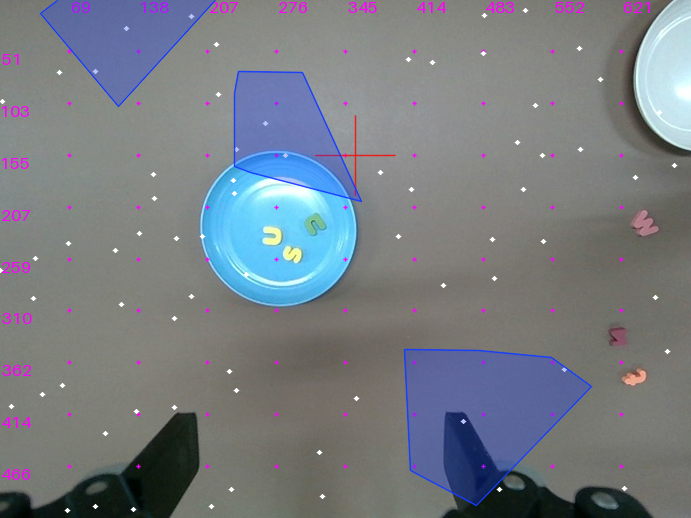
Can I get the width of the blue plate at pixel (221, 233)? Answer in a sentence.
The real width of the blue plate at pixel (221, 233) is roughly 19.9 cm.
